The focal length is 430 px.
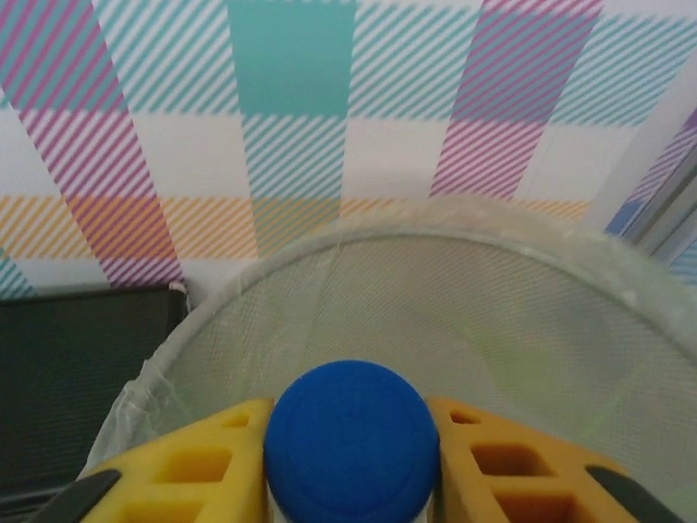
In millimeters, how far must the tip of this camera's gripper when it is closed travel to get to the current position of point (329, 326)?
164

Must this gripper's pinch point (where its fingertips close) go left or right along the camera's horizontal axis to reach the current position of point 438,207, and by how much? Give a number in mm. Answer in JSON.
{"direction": "right", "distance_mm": 49}

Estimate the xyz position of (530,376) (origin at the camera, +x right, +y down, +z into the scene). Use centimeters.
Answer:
(12.1, 7.3, 27.4)

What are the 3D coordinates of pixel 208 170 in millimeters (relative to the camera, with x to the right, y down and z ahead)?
(-122, -83, 385)

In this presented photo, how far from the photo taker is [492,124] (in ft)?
1.210

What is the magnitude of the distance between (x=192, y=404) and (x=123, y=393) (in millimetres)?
29

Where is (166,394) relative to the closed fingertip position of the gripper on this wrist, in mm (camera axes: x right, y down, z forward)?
(-71, 17, 75)

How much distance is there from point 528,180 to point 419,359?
0.746 feet

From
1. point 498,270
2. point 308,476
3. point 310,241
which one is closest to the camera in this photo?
point 308,476

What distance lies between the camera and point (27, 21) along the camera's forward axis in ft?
0.931

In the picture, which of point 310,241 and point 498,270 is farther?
point 498,270

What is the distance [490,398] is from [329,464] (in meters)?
0.271

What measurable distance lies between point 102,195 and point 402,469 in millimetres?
417

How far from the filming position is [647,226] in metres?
0.453

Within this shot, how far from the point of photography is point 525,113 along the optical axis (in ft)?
1.189

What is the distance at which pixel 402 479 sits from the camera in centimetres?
6.6

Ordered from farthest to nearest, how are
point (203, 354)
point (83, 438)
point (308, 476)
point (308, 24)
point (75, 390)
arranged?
point (75, 390)
point (83, 438)
point (308, 24)
point (203, 354)
point (308, 476)

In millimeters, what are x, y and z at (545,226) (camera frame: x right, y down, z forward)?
(103, -19, 217)

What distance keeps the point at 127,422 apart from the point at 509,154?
0.369 m

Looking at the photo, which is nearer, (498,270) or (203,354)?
(203,354)

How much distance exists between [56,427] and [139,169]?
232mm

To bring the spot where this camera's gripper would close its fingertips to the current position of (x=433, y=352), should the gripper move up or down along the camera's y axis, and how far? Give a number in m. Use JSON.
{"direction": "down", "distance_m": 0.028}

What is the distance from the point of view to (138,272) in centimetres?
48.2

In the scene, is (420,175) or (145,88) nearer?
(145,88)

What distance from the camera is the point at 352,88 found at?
33.5 cm

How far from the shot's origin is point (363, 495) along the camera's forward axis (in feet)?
0.213

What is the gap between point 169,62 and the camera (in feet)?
1.018
